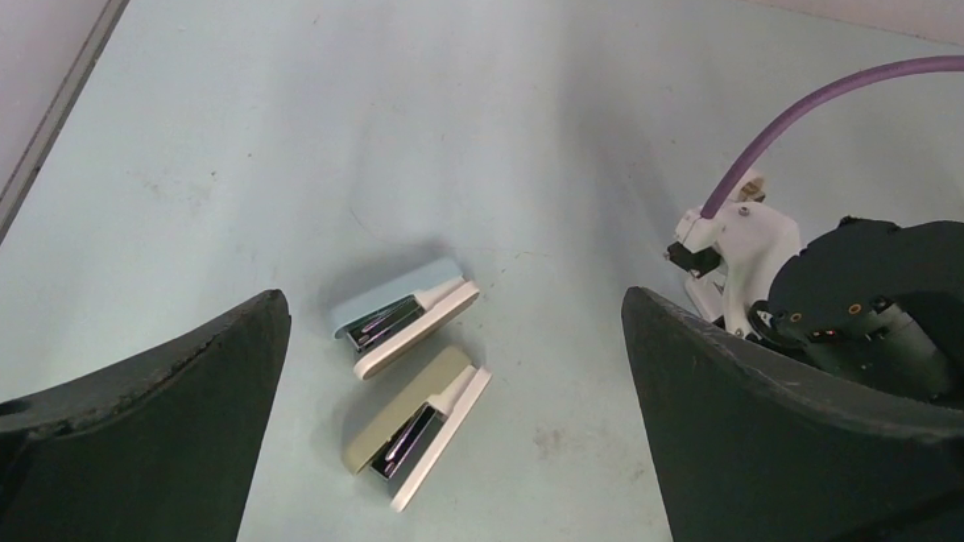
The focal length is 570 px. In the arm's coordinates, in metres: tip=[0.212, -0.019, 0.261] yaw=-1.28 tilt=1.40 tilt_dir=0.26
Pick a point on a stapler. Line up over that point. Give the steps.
Stapler: at (400, 445)
Where the gripper would land: (396, 444)
Error right in the image ~ 0.002 m
Error up in the image ~ -0.001 m
Image right, in the arm's axes = (cos(yaw), sin(yaw)) = (cos(-1.28), sin(-1.28)) = (0.287, -0.958)
Image up, in the arm's axes = (-sin(yaw), cos(yaw)) = (0.958, 0.287)
Move = error right * image right + error up * image up = 0.002 * (0.287, -0.958) + (-0.001) * (0.958, 0.287) = (0.000, -0.002) m
Goal = tip + move = (0.212, -0.019) + (0.000, -0.002) = (0.212, -0.021) m
Length of the move = sqrt(0.000**2 + (-0.002)**2) = 0.002 m
Already lined up (within 0.02 m)? 0.002 < 0.02, so yes
